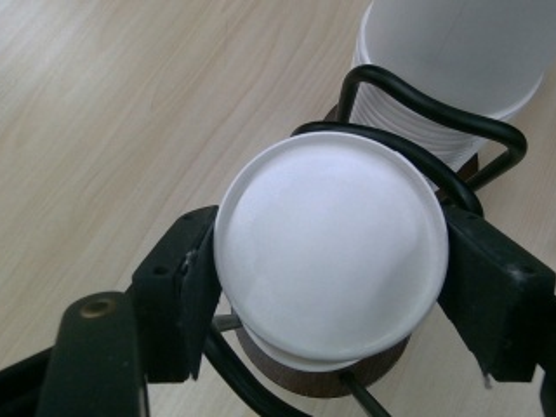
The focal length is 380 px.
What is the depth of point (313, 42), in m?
0.285
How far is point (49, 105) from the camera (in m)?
0.271
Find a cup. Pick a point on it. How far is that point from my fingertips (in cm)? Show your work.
Where the fingertips would meet: pixel (322, 233), depth ≈ 11.4 cm
Cup: pixel (332, 244), depth ≈ 8.2 cm
Ahead = object depth − fingertip depth = 8.2 − 11.4 = -3.2 cm
Right of the fingertips ≈ -0.1 cm
Down from the fingertips ≈ 0.0 cm
Distance = √(ahead² + right² + down²) = √((-3.2)² + (-0.1)² + 0.0²) = 3.2 cm
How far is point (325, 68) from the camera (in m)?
0.278
